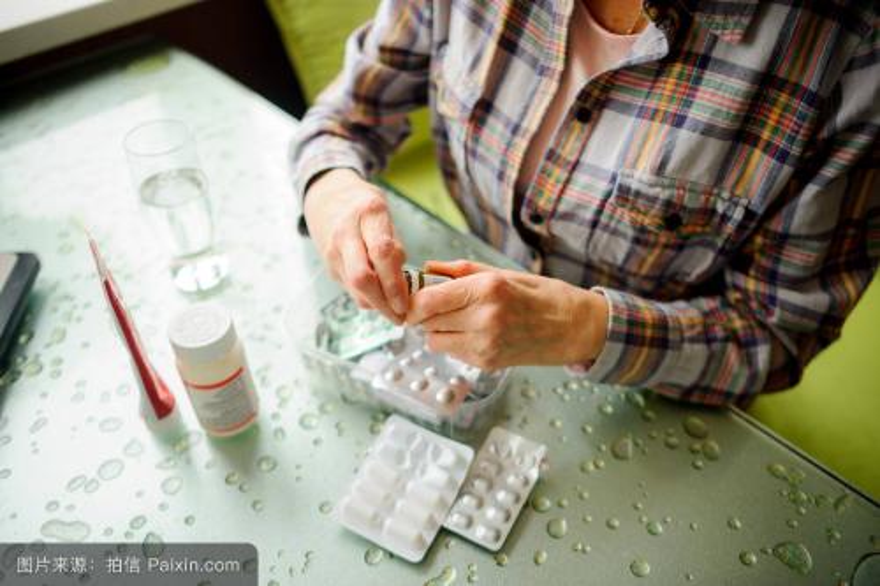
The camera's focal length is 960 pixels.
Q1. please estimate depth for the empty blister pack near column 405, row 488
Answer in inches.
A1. 25.4 in from the camera.

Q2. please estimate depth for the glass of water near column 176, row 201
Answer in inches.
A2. 32.3 in from the camera.

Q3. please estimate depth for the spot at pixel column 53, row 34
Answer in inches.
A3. 40.9 in from the camera.

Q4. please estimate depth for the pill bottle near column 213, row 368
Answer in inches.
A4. 25.2 in from the camera.

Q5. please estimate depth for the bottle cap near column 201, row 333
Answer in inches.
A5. 25.0 in from the camera.

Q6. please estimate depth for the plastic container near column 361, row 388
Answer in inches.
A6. 27.3 in from the camera.

